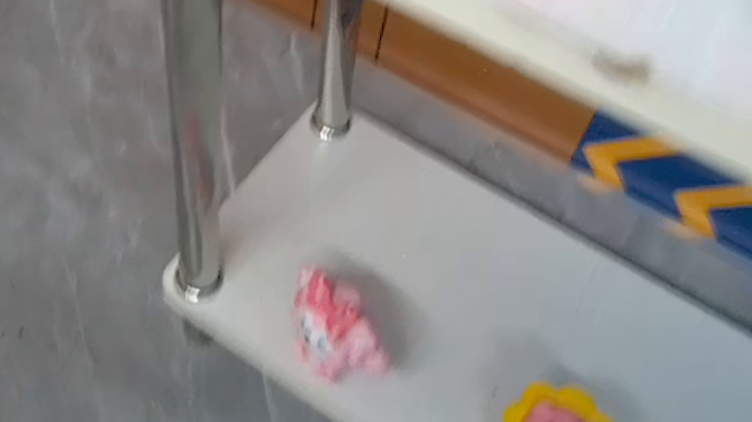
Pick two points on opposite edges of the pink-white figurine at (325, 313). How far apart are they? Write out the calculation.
True size ≈ 6.1 cm
Edges: (305, 268), (352, 374)
Size in the image = √((352 - 305)² + (374 - 268)²) = 116 px
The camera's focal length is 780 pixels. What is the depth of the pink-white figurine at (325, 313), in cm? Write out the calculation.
Depth = focal length × true size / size in the image = 780 × 6.1 / 116 = 41.0 cm
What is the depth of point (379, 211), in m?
0.541
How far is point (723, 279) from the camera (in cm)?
62.1
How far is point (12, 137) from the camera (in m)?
0.630
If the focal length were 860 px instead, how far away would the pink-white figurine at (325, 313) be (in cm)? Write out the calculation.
Depth = focal length × true size / size in the image = 860 × 6.1 / 116 = 45.2 cm
